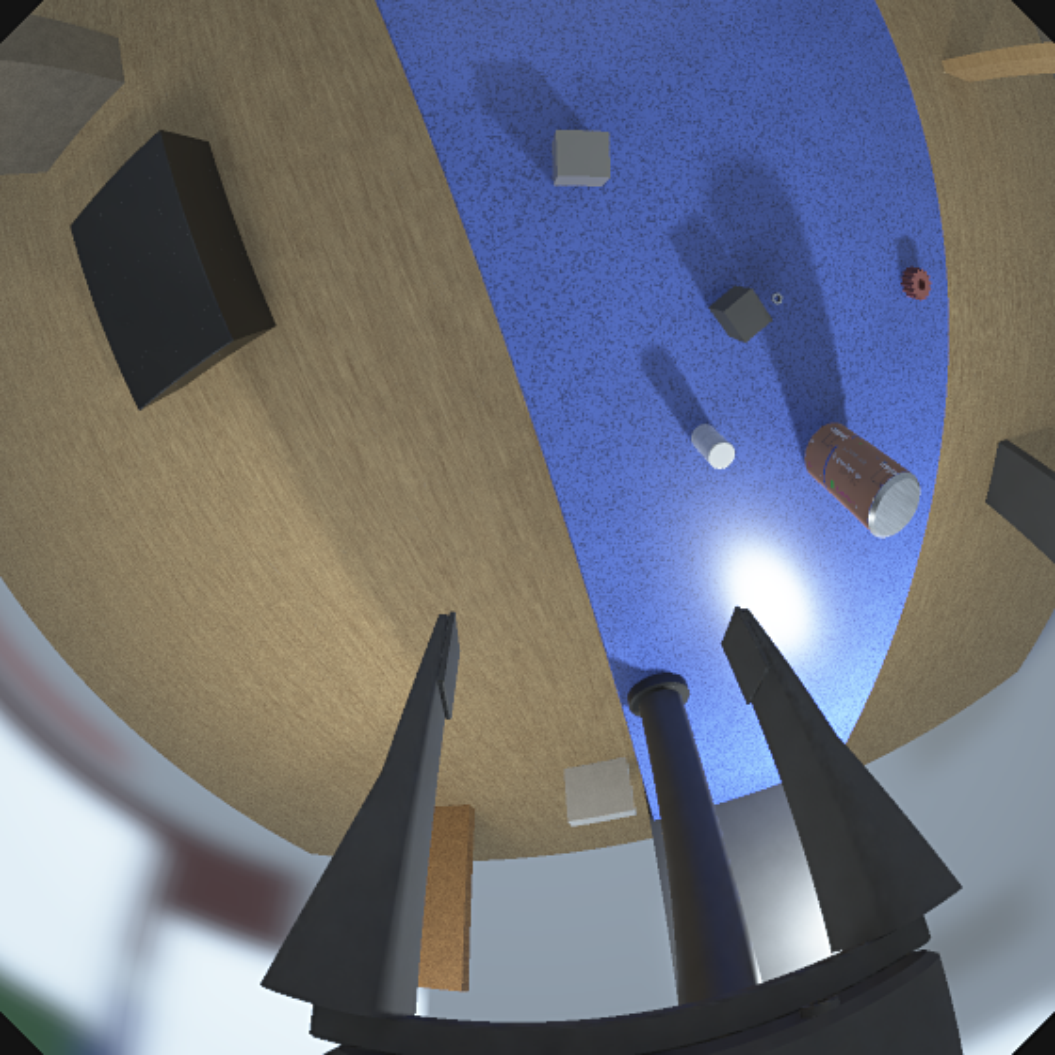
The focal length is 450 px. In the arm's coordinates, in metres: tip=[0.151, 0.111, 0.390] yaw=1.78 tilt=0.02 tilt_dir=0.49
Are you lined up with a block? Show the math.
Block: pixel (581, 157)
Going straight down, the gripper lands at: (539, 359)
Offset right in the image ~ 0.024 m
Offset up in the image ~ 0.163 m
Image right, in the arm's axes = (cos(yaw), sin(yaw)) = (cos(1.78), sin(1.78)) = (-0.208, 0.978)
Image up, in the arm's axes = (-sin(yaw), cos(yaw)) = (-0.978, -0.208)
Move = offset right * image right + offset up * image up = 0.024 * (-0.208, 0.978) + 0.163 * (-0.978, -0.208) = (-0.164, -0.010) m
Target = tip + move = (0.151, 0.111) + (-0.164, -0.010) = (-0.013, 0.101) m
Length of the move = sqrt((-0.164)**2 + (-0.010)**2) = 0.164 m
Lined up (within 0.02 m)? 0.164 >= 0.02, so no
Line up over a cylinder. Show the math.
Cylinder: pixel (713, 445)
Going straight down, the gripper lands at: (539, 359)
Offset right in the image ~ 0.145 m
Offset up in the image ~ -0.056 m
Image right, in the arm's axes = (cos(yaw), sin(yaw)) = (cos(1.78), sin(1.78)) = (-0.208, 0.978)
Image up, in the arm's axes = (-sin(yaw), cos(yaw)) = (-0.978, -0.208)
Move = offset right * image right + offset up * image up = 0.145 * (-0.208, 0.978) + (-0.056) * (-0.978, -0.208) = (0.025, 0.153) m
Target = tip + move = (0.151, 0.111) + (0.025, 0.153) = (0.176, 0.264) m
Length of the move = sqrt(0.025**2 + 0.153**2) = 0.155 m
Lined up before moving (within 0.02 m)? 0.155 >= 0.02, so no
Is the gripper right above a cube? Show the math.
Cube: pixel (741, 313)
Going straight down, the gripper lands at: (539, 359)
Offset right in the image ~ 0.158 m
Offset up in the image ~ 0.056 m
Image right, in the arm's axes = (cos(yaw), sin(yaw)) = (cos(1.78), sin(1.78)) = (-0.208, 0.978)
Image up, in the arm's axes = (-sin(yaw), cos(yaw)) = (-0.978, -0.208)
Move = offset right * image right + offset up * image up = 0.158 * (-0.208, 0.978) + 0.056 * (-0.978, -0.208) = (-0.088, 0.143) m
Target = tip + move = (0.151, 0.111) + (-0.088, 0.143) = (0.063, 0.254) m
Length of the move = sqrt((-0.088)**2 + 0.143**2) = 0.168 m
Lined up (within 0.02 m)? 0.168 >= 0.02, so no
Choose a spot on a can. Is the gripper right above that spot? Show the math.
Can: pixel (863, 479)
Going straight down, the gripper lands at: (539, 359)
Offset right in the image ~ 0.278 m
Offset up in the image ~ -0.055 m
Image right, in the arm's axes = (cos(yaw), sin(yaw)) = (cos(1.78), sin(1.78)) = (-0.208, 0.978)
Image up, in the arm's axes = (-sin(yaw), cos(yaw)) = (-0.978, -0.208)
Move = offset right * image right + offset up * image up = 0.278 * (-0.208, 0.978) + (-0.055) * (-0.978, -0.208) = (-0.004, 0.283) m
Target = tip + move = (0.151, 0.111) + (-0.004, 0.283) = (0.147, 0.394) m
Length of the move = sqrt((-0.004)**2 + 0.283**2) = 0.283 m
Lined up (within 0.02 m)? 0.283 >= 0.02, so no
